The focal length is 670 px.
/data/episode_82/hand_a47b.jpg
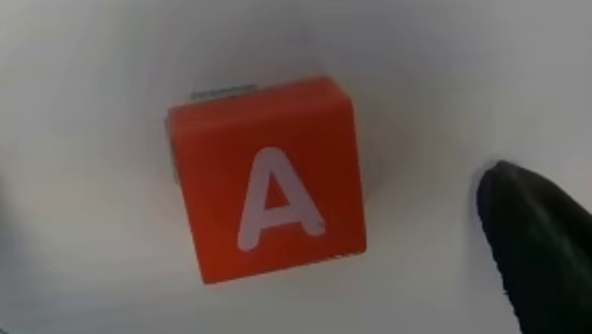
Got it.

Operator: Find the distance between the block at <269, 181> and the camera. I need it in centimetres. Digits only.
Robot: 10.5
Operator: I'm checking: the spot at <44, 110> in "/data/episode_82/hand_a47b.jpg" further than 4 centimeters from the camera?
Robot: yes
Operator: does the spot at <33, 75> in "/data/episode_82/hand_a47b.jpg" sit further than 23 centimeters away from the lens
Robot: no
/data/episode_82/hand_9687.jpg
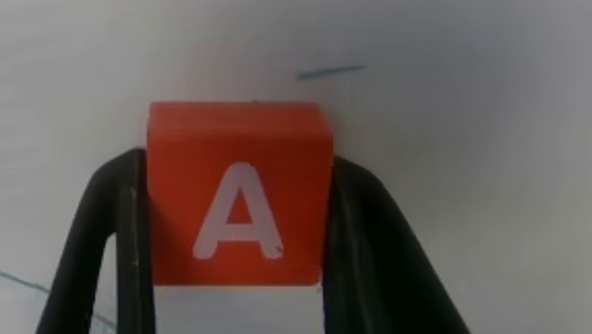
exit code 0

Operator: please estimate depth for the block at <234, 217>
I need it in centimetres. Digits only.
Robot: 11.0
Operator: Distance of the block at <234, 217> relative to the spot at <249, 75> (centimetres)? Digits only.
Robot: 2.3
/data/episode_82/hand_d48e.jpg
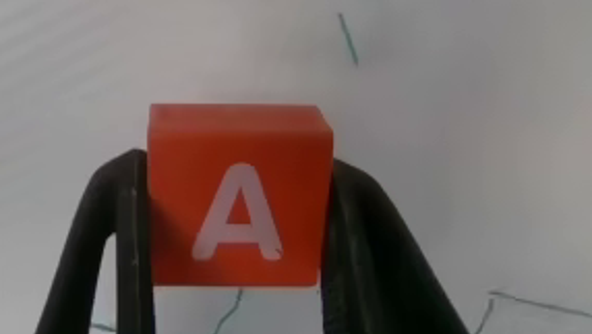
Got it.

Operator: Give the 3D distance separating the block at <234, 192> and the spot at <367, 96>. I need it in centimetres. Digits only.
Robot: 6.7
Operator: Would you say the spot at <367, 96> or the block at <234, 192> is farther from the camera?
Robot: spot at <367, 96>
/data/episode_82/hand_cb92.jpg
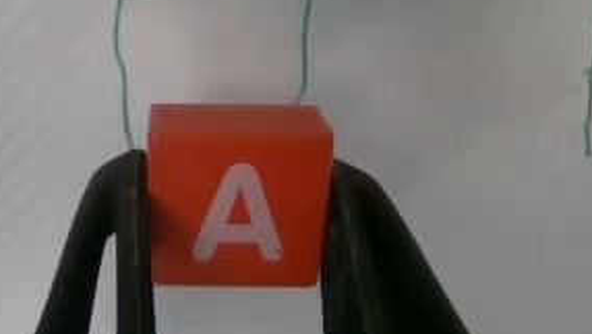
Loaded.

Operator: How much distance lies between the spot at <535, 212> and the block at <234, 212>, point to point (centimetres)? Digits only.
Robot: 10.1
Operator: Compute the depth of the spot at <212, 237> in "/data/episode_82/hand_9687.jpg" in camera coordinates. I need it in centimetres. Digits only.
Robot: 11.1
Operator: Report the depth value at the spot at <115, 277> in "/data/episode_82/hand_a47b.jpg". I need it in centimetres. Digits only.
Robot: 11.5
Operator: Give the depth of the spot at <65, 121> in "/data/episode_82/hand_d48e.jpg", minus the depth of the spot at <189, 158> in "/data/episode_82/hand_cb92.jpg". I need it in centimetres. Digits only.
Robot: 5.0
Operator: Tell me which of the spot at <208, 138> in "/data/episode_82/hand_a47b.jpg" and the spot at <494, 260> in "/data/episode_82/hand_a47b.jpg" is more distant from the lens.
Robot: spot at <494, 260> in "/data/episode_82/hand_a47b.jpg"
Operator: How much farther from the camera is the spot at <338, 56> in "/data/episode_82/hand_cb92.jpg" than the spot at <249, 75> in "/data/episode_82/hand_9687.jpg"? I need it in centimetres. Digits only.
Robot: 4.9
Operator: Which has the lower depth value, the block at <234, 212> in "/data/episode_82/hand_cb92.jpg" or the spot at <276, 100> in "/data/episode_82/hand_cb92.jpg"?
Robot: block at <234, 212> in "/data/episode_82/hand_cb92.jpg"
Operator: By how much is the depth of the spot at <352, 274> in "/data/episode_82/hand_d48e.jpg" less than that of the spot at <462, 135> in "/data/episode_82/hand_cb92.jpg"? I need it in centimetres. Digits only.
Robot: 7.6
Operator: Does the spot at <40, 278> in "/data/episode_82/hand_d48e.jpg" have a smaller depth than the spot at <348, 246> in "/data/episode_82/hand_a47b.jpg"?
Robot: no
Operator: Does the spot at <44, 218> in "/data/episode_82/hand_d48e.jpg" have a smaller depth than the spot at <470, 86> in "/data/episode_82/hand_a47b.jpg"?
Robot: no
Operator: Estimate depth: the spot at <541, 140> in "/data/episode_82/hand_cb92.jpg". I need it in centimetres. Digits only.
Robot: 17.6
